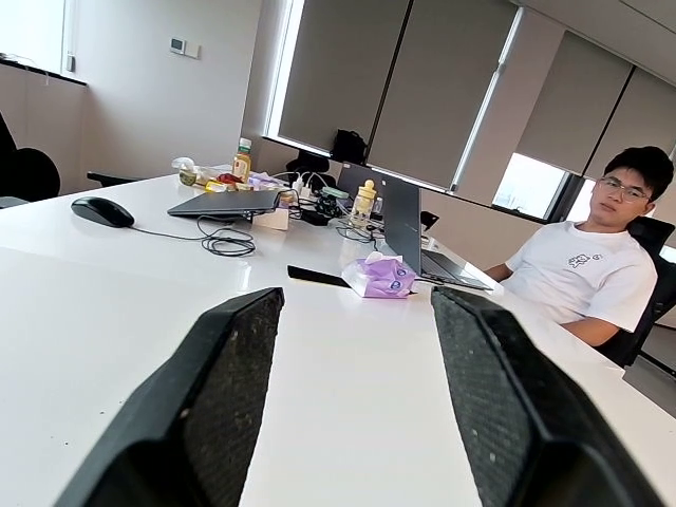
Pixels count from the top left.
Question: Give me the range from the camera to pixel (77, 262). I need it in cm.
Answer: 42.8 cm

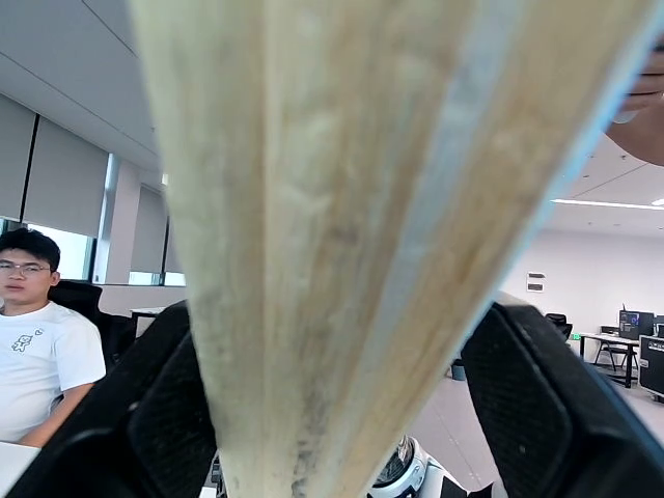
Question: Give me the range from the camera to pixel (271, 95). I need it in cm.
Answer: 4.1 cm

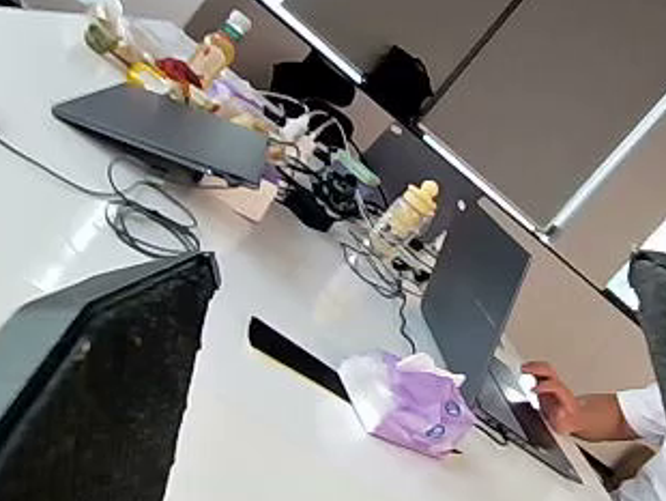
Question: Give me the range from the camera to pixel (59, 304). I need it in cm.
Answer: 7.7 cm

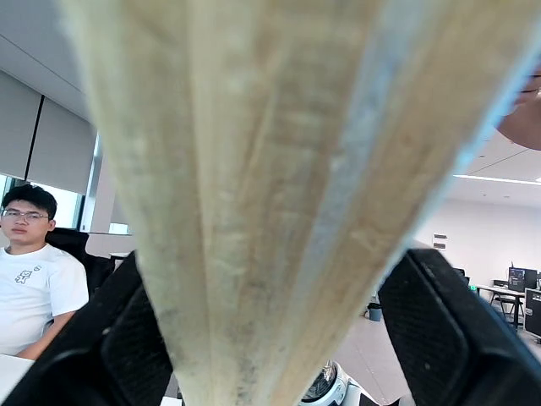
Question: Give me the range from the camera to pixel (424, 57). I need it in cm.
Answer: 3.8 cm

